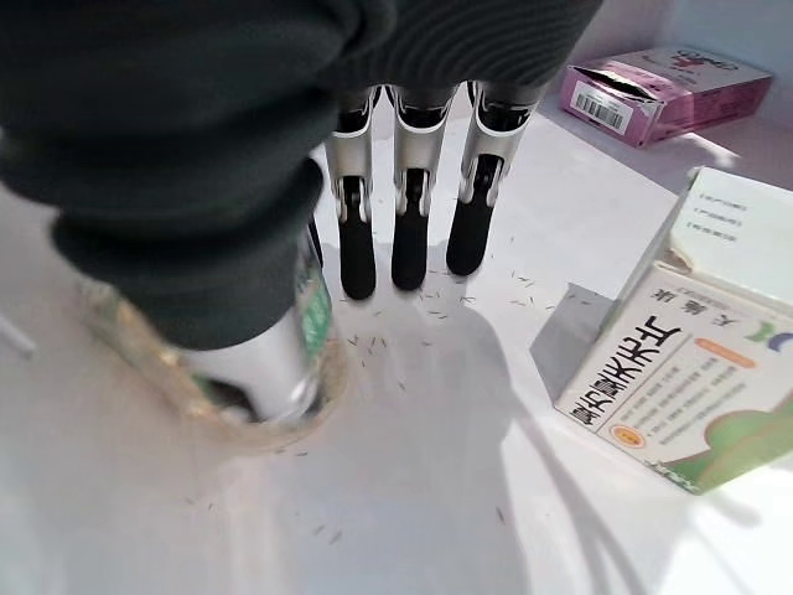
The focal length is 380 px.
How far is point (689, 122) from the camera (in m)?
0.22
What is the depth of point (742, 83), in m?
0.23
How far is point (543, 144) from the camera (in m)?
0.22
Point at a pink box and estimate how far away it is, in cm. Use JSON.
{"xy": [648, 96], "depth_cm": 20.6}
